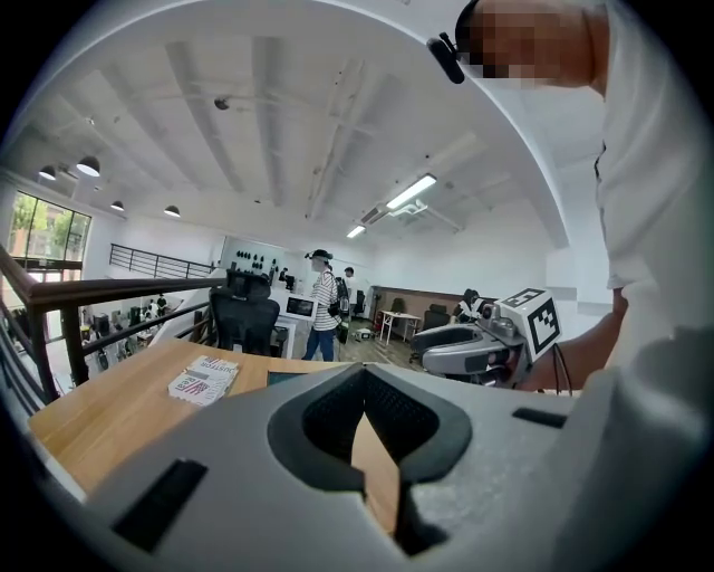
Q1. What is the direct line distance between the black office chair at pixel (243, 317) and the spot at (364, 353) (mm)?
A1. My estimate is 2532 mm.

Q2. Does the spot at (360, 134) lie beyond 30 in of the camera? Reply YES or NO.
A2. YES

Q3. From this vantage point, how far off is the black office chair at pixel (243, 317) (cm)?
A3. Roughly 99.4 cm.

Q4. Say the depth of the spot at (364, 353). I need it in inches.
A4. About 121.5 in.

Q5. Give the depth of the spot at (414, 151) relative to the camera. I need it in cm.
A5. It's about 216.6 cm away.

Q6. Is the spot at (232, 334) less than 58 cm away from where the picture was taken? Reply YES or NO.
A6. NO

